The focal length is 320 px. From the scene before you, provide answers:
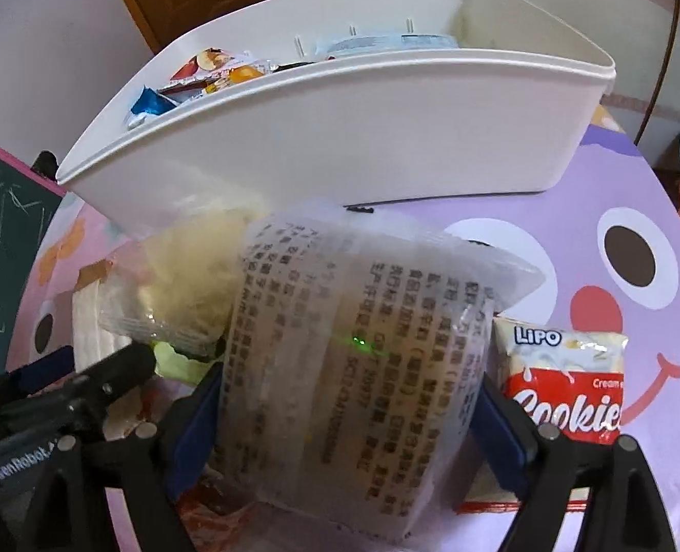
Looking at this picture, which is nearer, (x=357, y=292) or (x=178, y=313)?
(x=357, y=292)

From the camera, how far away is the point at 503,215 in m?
0.146

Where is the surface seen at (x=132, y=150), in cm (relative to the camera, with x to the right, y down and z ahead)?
(-9.8, -5.9, 11.6)

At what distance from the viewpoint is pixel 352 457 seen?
7.0 centimetres

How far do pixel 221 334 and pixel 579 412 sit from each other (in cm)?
14.0

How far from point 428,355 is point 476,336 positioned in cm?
1.3

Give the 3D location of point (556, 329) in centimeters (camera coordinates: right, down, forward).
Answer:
(8.7, 2.1, 10.3)

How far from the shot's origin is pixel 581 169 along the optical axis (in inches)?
5.85

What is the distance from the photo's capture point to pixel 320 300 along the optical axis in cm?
8.0

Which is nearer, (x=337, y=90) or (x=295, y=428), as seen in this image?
(x=295, y=428)

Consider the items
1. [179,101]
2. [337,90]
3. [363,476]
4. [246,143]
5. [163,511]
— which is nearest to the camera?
[163,511]

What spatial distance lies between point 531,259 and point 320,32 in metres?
0.297

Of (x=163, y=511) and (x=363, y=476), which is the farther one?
(x=363, y=476)

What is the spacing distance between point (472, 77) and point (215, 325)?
0.131 meters

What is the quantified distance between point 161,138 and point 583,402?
0.204 metres

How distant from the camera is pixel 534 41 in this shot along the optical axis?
4.92 inches

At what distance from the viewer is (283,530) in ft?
0.324

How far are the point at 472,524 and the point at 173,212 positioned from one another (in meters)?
0.216

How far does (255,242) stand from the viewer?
0.317ft

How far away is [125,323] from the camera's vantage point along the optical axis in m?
0.105

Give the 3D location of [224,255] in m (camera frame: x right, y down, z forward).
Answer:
(-0.048, -0.009, 0.124)

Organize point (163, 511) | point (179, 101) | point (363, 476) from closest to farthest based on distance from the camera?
point (163, 511), point (363, 476), point (179, 101)

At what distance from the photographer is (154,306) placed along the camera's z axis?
0.338 feet
